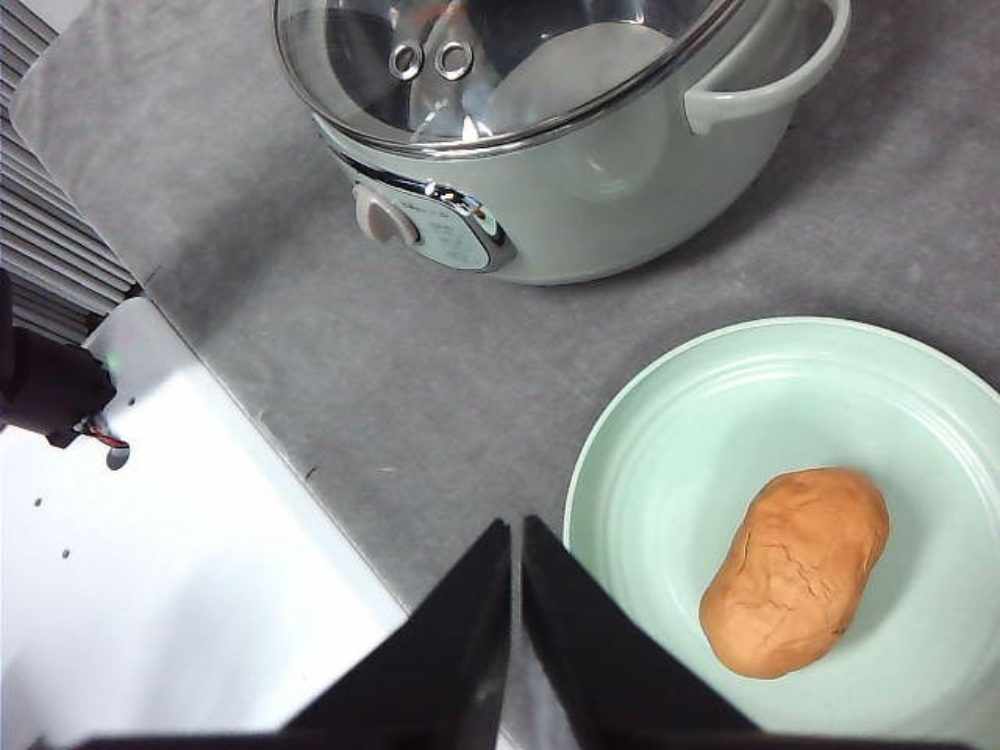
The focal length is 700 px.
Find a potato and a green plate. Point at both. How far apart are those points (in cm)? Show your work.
Potato: at (778, 602), depth ≈ 26.4 cm
Green plate: at (761, 399), depth ≈ 33.8 cm
Gap in the image plane ≈ 7.5 cm
Depth gap = 33.8 - 26.4 = 7.4 cm
Straight-line distance = √(gap in the image plane² + depth gap²) = √(7.5² + 7.4²) = 10.5 cm
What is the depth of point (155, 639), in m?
0.42
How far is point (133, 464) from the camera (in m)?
0.47
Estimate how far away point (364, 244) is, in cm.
46.4
